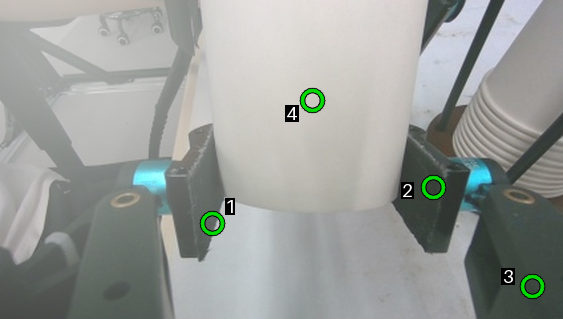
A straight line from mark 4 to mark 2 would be 41 millimetres long.
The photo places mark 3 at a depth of 49 millimetres.
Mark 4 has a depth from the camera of 70 millimetres.
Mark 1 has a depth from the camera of 91 millimetres.
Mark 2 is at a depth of 77 millimetres.
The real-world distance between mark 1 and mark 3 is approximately 77 millimetres.
